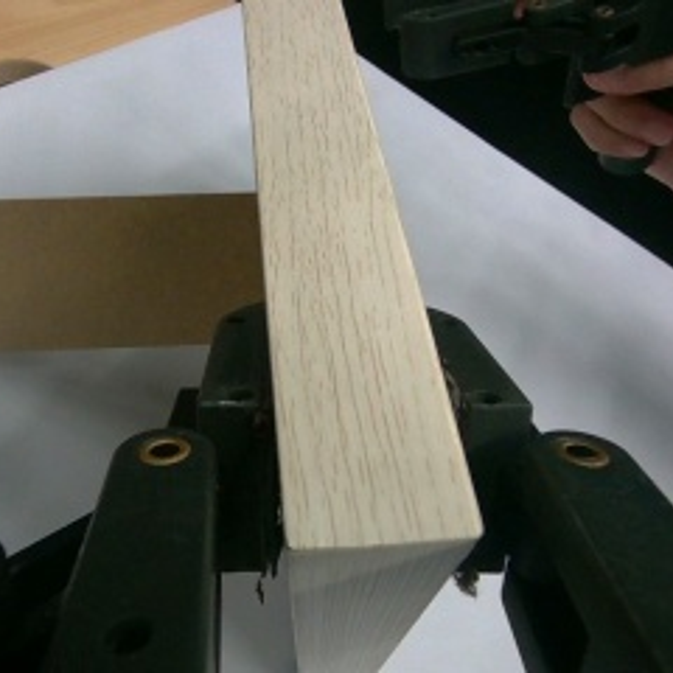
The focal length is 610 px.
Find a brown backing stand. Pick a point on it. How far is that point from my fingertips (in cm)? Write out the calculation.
Where the fingertips would meet: at (334, 347), depth ~ 11.2 cm
Brown backing stand: at (65, 267), depth ~ 23.7 cm
Forward = object depth - fingertip depth = 23.7 - 11.2 = 12.5 cm
Right of the fingertips ~ -9.4 cm
Down from the fingertips ~ -2.9 cm
Total distance = sqrt(forward**2 + right**2 + down**2) = sqrt(12.5**2 + (-9.4)**2 + (-2.9)**2) = 15.9 cm
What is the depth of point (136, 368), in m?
0.28
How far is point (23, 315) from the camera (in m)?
0.24
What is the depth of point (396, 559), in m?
0.07
